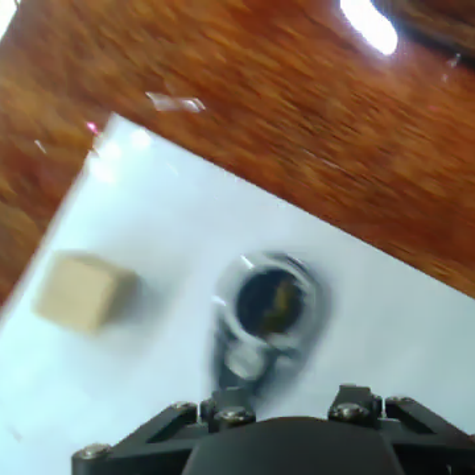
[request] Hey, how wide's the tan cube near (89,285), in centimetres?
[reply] About 3.9 cm
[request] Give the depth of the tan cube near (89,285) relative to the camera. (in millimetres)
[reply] About 291 mm
